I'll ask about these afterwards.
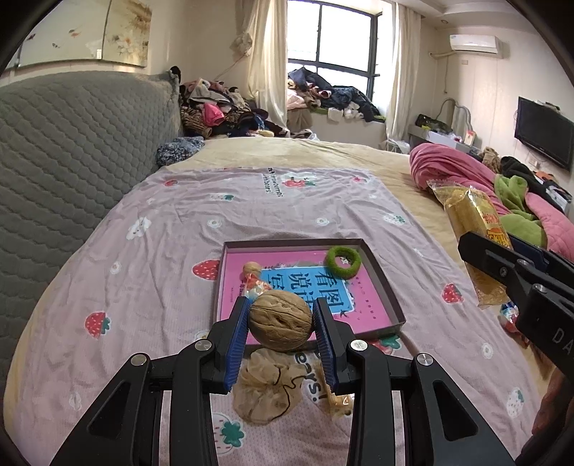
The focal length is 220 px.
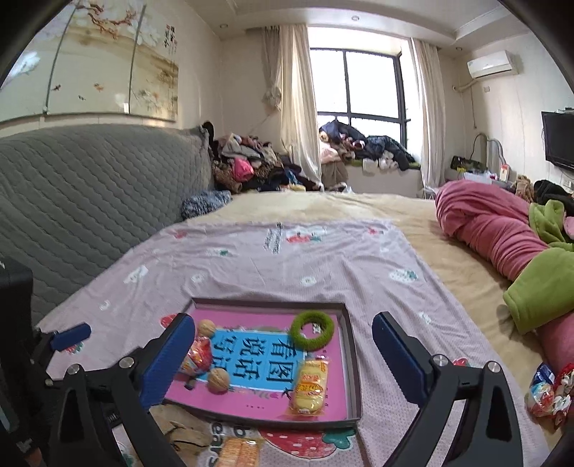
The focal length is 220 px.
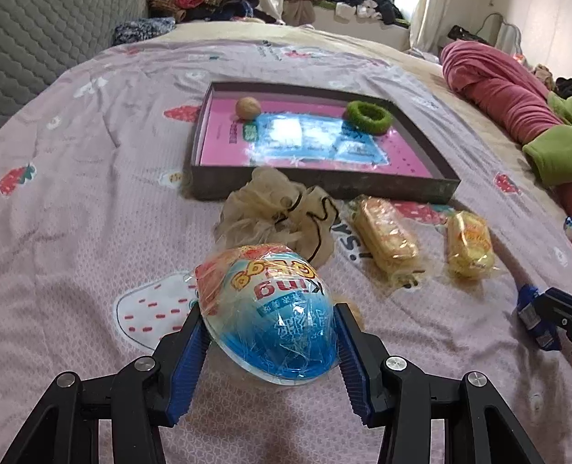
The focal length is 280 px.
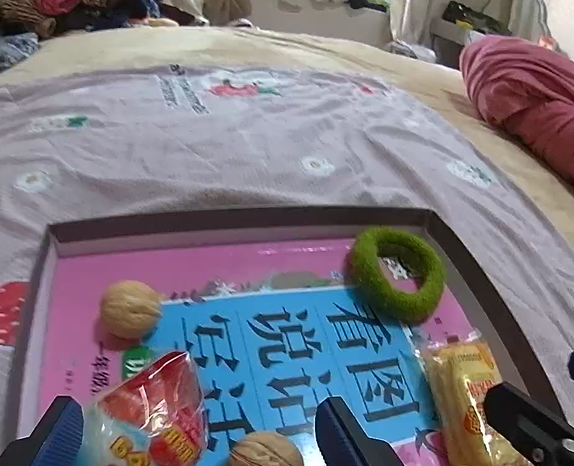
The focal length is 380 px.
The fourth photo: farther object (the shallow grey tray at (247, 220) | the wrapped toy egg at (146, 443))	the shallow grey tray
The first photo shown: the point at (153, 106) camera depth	91 centimeters
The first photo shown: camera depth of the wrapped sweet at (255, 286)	33 centimeters
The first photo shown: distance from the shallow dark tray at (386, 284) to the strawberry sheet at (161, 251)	47 centimeters
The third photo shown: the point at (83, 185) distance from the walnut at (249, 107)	23 centimeters
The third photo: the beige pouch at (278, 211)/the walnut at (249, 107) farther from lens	the walnut
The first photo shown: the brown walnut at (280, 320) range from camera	11 centimeters
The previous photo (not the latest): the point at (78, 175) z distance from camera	24 centimeters
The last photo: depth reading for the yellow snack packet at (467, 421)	17 centimeters
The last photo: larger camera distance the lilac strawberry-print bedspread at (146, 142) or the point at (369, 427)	the lilac strawberry-print bedspread at (146, 142)
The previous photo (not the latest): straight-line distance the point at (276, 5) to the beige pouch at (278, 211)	248 centimeters
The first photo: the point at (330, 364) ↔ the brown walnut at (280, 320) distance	4 centimeters
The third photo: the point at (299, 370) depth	8 centimeters
